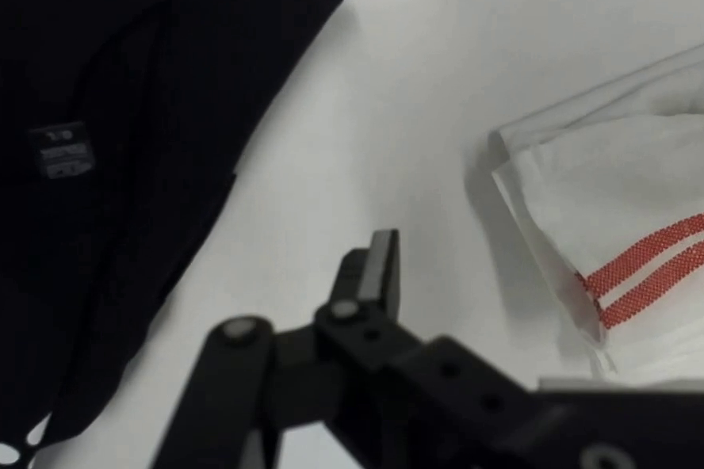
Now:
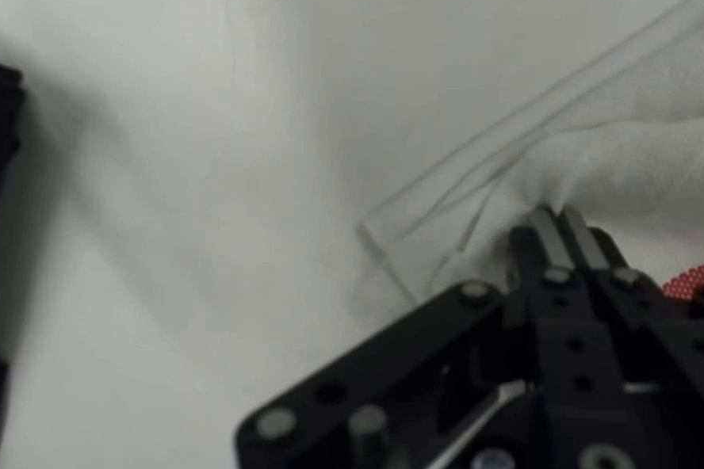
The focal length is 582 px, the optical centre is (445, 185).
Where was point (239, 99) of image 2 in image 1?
[441, 32]
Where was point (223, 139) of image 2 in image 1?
[423, 56]
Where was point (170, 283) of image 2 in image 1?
[358, 144]
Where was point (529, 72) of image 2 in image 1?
[630, 57]
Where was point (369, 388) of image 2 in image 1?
on the gripper
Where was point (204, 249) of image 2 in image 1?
[388, 127]
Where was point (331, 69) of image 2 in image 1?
[505, 26]
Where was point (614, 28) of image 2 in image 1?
[691, 41]
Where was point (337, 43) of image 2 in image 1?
[514, 11]
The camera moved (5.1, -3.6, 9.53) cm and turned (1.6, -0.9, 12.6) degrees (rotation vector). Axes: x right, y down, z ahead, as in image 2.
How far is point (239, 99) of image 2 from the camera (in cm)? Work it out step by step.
In image 1: (441, 32)
Lens distortion: small
Corrected for the turn = (441, 32) rotated by (-1.6, 0.9, -12.6) degrees = (419, 53)
Parallax in x = 419 − 239 = 180 px
Pixels from centre = 419 − 445 = -26 px
Depth = (focal length × move right − pixels from centre × move ahead) ÷ parallax = (582 × 5.1 − (-26) × 9.53) ÷ 180 = (2968.2 − (-247.78)) ÷ 180 = 3215.98 ÷ 180 = 17.9 cm
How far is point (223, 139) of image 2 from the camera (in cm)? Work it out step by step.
In image 1: (423, 56)
Lens distortion: small
Corrected for the turn = (423, 56) rotated by (-1.6, 0.9, -12.6) degrees = (407, 80)
Parallax in x = 407 − 223 = 184 px
Pixels from centre = 407 − 445 = -38 px
Depth = (focal length × move right − pixels from centre × move ahead) ÷ parallax = (582 × 5.1 − (-38) × 9.53) ÷ 184 = (2968.2 − (-362.14)) ÷ 184 = 3330.34 ÷ 184 = 18.1 cm
